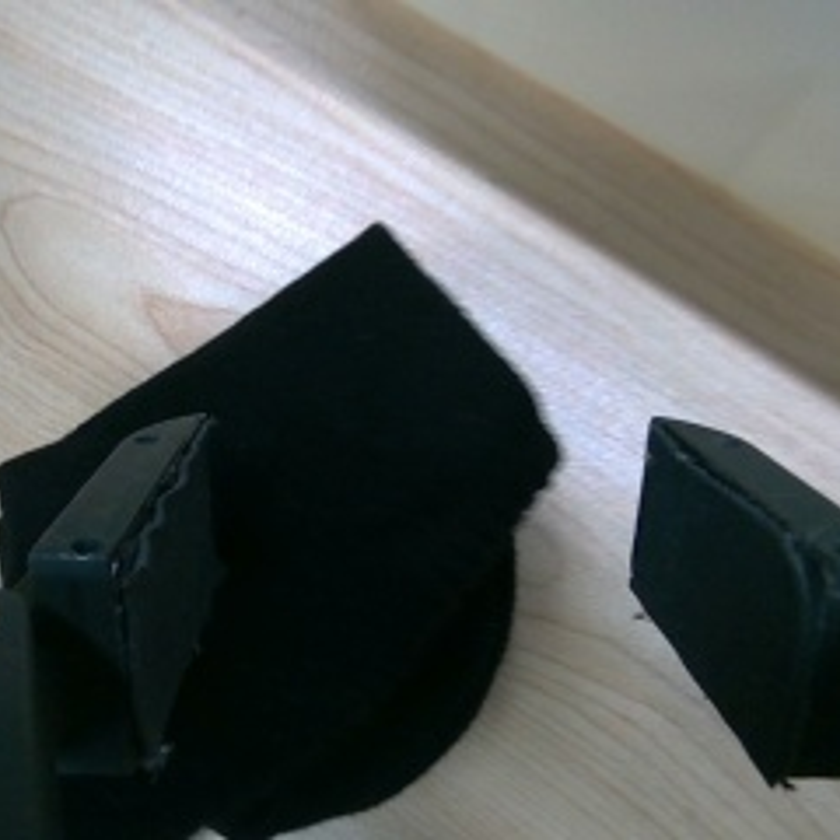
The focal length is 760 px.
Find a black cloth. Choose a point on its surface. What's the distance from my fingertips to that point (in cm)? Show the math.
Where the fingertips would meet: at (419, 463), depth ≈ 11.2 cm
Black cloth: at (383, 449), depth ≈ 13.8 cm
Ahead = object depth - fingertip depth = 13.8 - 11.2 = 2.6 cm
Right of the fingertips ≈ -0.4 cm
Down from the fingertips ≈ -0.1 cm
Straight-line distance = √(ahead² + right² + down²) = √(2.6² + (-0.4)² + (-0.1)²) = 2.6 cm
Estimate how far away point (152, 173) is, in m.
0.166
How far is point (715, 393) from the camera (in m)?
0.145
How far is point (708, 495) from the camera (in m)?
0.083
